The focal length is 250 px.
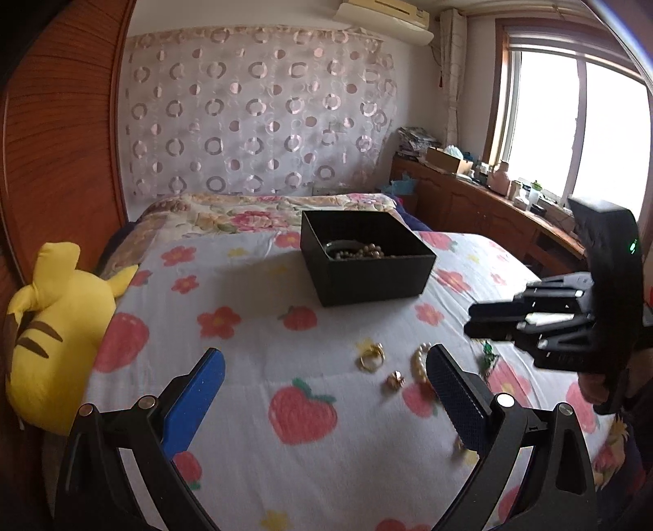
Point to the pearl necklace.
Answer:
(363, 253)

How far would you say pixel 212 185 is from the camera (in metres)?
1.792

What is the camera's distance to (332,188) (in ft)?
6.995

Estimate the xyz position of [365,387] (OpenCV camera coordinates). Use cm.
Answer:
(3.1, 8.6, 18.5)

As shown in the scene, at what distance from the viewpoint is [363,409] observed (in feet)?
0.548

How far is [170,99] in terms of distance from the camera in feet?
4.106

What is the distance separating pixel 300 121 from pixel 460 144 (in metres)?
1.406

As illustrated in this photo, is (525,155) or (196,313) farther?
(525,155)

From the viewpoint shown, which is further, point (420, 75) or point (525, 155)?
point (420, 75)

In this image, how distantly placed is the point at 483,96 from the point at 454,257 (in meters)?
2.085

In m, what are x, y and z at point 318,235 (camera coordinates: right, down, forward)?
(-0.011, -0.057, 0.337)

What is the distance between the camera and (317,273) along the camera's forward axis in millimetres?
262

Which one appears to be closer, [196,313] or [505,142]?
[196,313]

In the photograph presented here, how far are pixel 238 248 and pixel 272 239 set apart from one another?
0.054 metres

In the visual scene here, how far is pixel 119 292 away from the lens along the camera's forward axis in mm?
455

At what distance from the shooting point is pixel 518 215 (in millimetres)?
1091

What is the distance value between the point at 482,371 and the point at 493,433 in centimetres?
18.2

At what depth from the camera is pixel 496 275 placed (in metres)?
0.357
